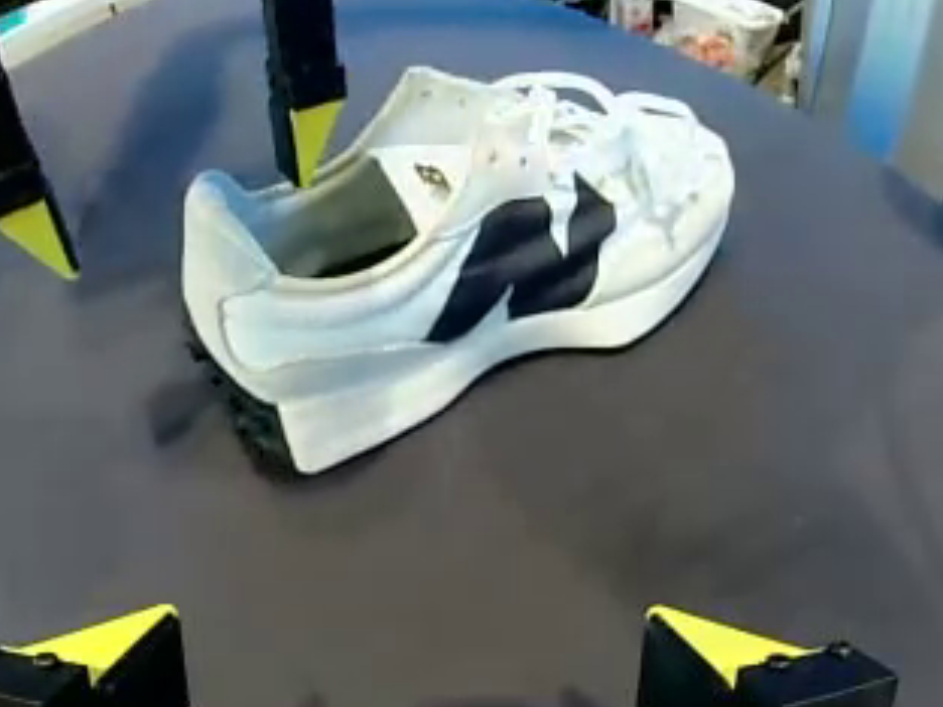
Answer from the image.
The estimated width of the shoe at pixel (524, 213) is 4.9 inches.
